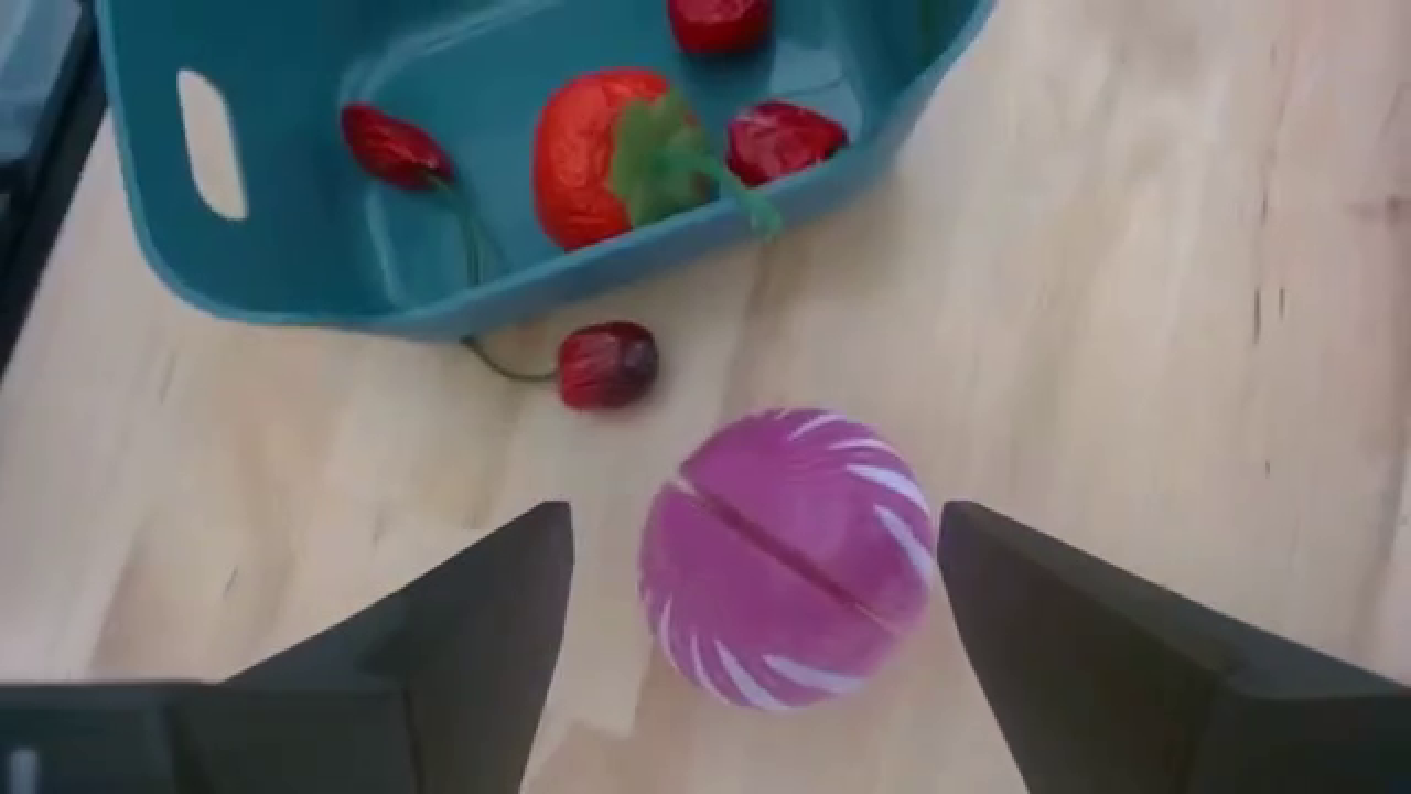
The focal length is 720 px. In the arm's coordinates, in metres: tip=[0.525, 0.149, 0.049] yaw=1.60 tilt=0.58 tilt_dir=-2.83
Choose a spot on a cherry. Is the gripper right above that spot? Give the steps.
Cherry: pixel (607, 365)
Going straight down, the gripper lands at: (773, 524)
Gap right in the picture ≈ -0.037 m
Gap up in the picture ≈ 0.034 m
Picture right, in the arm's axes = (cos(yaw), sin(yaw)) = (cos(1.60), sin(1.60)) = (-0.029, 1.000)
Picture up, in the arm's axes = (-sin(yaw), cos(yaw)) = (-1.000, -0.029)
Move = gap right × picture right + gap up × picture up = -0.037 × (-0.029, 1.000) + 0.034 × (-1.000, -0.029) = (-0.033, -0.038) m
Goal = tip + move = (0.525, 0.149) + (-0.033, -0.038) = (0.492, 0.111) m
Length of the move = √((-0.033)² + (-0.038)²) = 0.050 m
Lined up (within 0.02 m)? 0.050 ≥ 0.02, so no
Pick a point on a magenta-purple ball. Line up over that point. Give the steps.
Magenta-purple ball: pixel (792, 559)
Going straight down, the gripper lands at: (773, 524)
Gap right in the picture ≈ 0.003 m
Gap up in the picture ≈ -0.005 m
Picture right, in the arm's axes = (cos(yaw), sin(yaw)) = (cos(1.60), sin(1.60)) = (-0.029, 1.000)
Picture up, in the arm's axes = (-sin(yaw), cos(yaw)) = (-1.000, -0.029)
Move = gap right × picture right + gap up × picture up = 0.003 × (-0.029, 1.000) + (-0.005) × (-1.000, -0.029) = (0.005, 0.003) m
Goal = tip + move = (0.525, 0.149) + (0.005, 0.003) = (0.530, 0.152) m
Length of the move = √(0.005² + 0.003²) = 0.006 m
Already lined up (within 0.02 m)? 0.006 < 0.02, so yes
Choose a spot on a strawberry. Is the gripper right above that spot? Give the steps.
Strawberry: pixel (607, 164)
Going straight down, the gripper lands at: (773, 524)
Gap right in the picture ≈ -0.034 m
Gap up in the picture ≈ 0.073 m
Picture right, in the arm's axes = (cos(yaw), sin(yaw)) = (cos(1.60), sin(1.60)) = (-0.029, 1.000)
Picture up, in the arm's axes = (-sin(yaw), cos(yaw)) = (-1.000, -0.029)
Move = gap right × picture right + gap up × picture up = -0.034 × (-0.029, 1.000) + 0.073 × (-1.000, -0.029) = (-0.072, -0.036) m
Goal = tip + move = (0.525, 0.149) + (-0.072, -0.036) = (0.453, 0.113) m
Length of the move = √((-0.072)² + (-0.036)²) = 0.080 m
Lined up (within 0.02 m)? 0.080 ≥ 0.02, so no
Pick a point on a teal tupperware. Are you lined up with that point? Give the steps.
Teal tupperware: pixel (490, 129)
Going straight down, the gripper lands at: (773, 524)
Gap right in the picture ≈ -0.074 m
Gap up in the picture ≈ 0.100 m
Picture right, in the arm's axes = (cos(yaw), sin(yaw)) = (cos(1.60), sin(1.60)) = (-0.029, 1.000)
Picture up, in the arm's axes = (-sin(yaw), cos(yaw)) = (-1.000, -0.029)
Move = gap right × picture right + gap up × picture up = -0.074 × (-0.029, 1.000) + 0.100 × (-1.000, -0.029) = (-0.098, -0.077) m
Goal = tip + move = (0.525, 0.149) + (-0.098, -0.077) = (0.427, 0.072) m
Length of the move = √((-0.098)² + (-0.077)²) = 0.125 m
Lined up (within 0.02 m)? 0.125 ≥ 0.02, so no
